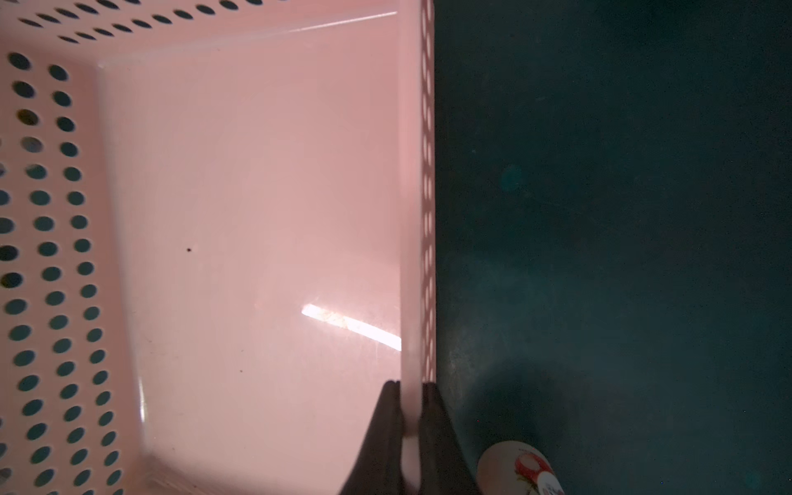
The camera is 16.9 centimeters above the tabletop.
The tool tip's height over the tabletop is 8.1 centimeters.
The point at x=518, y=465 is 1.7 centimeters above the tabletop.
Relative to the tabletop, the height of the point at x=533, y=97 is 0.0 centimeters.
